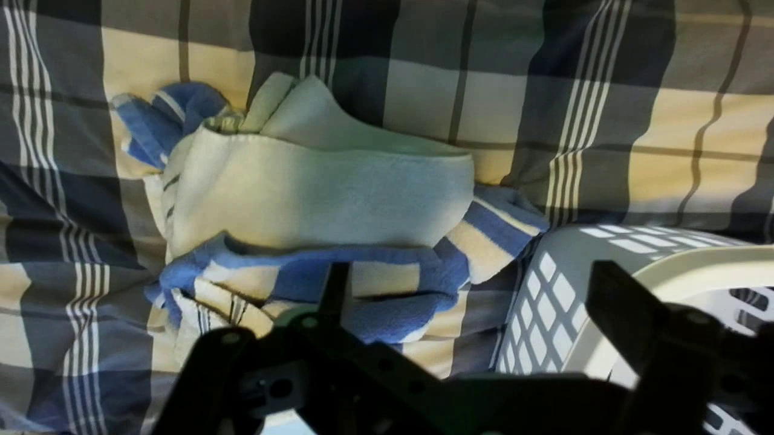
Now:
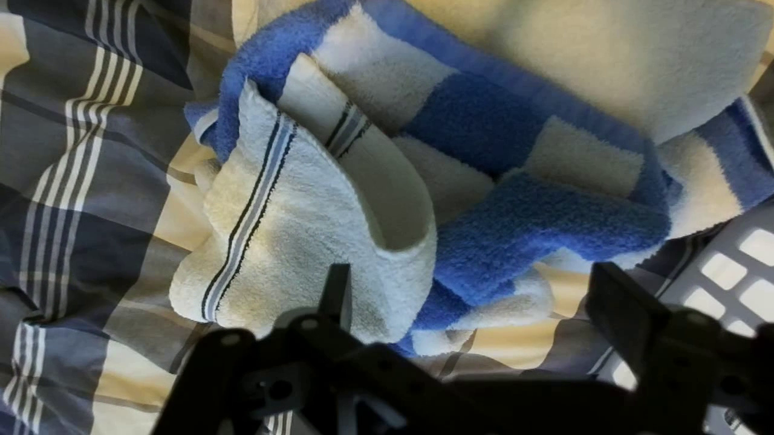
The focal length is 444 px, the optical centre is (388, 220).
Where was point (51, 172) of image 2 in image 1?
[69, 352]
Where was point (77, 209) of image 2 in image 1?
[94, 370]
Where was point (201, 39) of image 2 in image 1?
[141, 242]
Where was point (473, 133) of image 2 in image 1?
[311, 285]
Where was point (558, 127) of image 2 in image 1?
[360, 266]
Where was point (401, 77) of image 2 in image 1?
[256, 273]
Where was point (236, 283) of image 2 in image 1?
hidden
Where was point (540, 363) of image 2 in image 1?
[450, 373]
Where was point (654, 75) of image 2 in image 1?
[409, 214]
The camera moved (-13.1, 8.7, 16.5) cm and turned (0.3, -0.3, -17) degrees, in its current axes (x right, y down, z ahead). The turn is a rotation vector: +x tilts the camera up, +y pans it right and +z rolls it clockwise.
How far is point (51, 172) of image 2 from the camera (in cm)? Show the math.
In image 1: (69, 352)
Lens distortion: small
Without the rotation = (69, 352) rotated by (-0.3, 0.3, 17) degrees = (47, 255)
Parallax in y = 255 - 172 = 83 px
Pixels from centre = 255 - 220 = 35 px
Depth = (focal length * move down - pixels from centre * move ahead) / parallax = (444 * 8.7 - 35 * 16.5) / 83 = (3862.8 - 577.5) / 83 = 3285.3 / 83 = 39.6 cm
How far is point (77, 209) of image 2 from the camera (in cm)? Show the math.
In image 1: (94, 370)
Lens distortion: small
Without the rotation = (94, 370) rotated by (-0.3, 0.3, 17) degrees = (66, 280)
Parallax in y = 280 - 209 = 71 px
Pixels from centre = 280 - 220 = 60 px
Depth = (focal length * move down - pixels from centre * move ahead) / parallax = (444 * 8.7 - 60 * 16.5) / 71 = (3862.8 - 990) / 71 = 2872.8 / 71 = 40.5 cm
